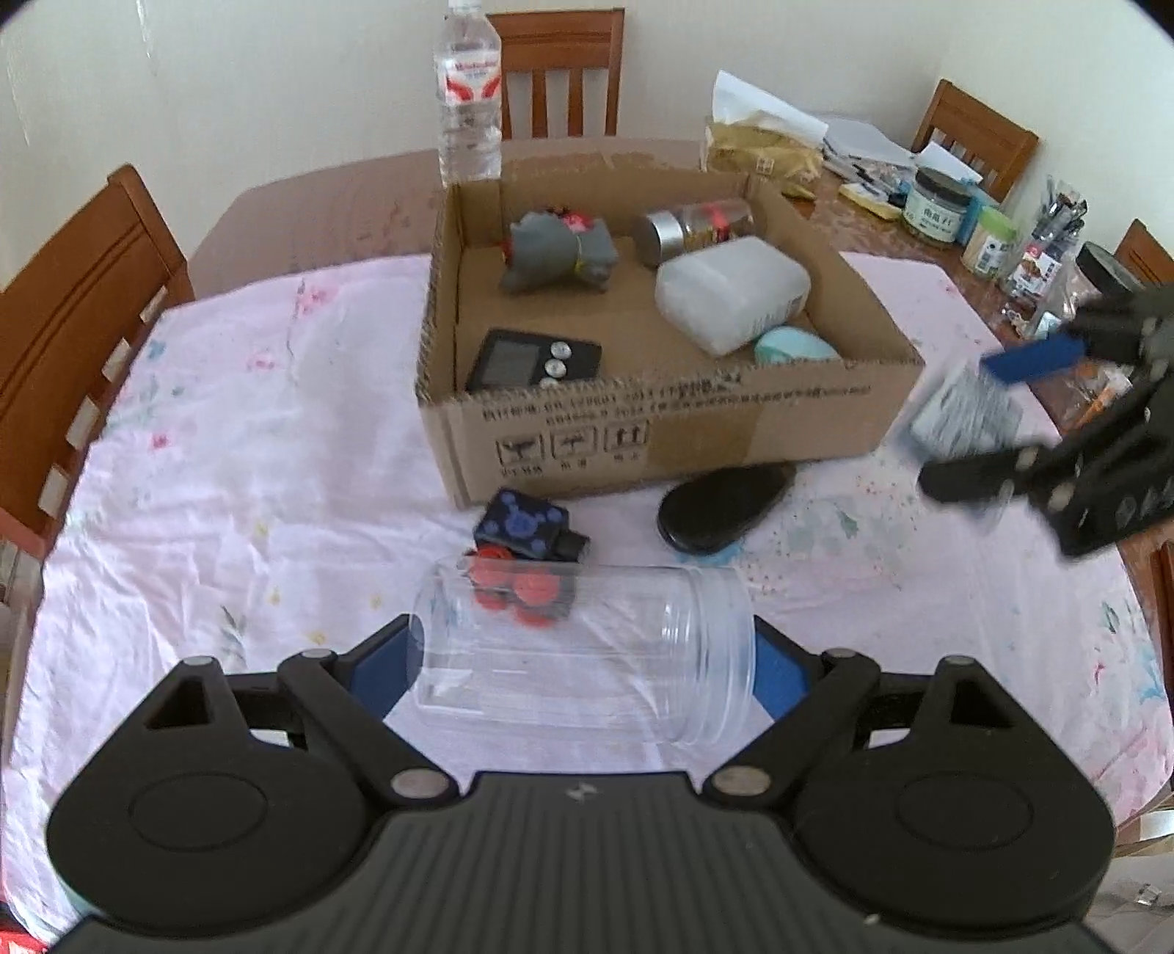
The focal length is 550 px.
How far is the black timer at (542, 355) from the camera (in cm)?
30.9
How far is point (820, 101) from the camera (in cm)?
107.3
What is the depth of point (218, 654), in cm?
21.6
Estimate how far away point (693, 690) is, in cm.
12.7
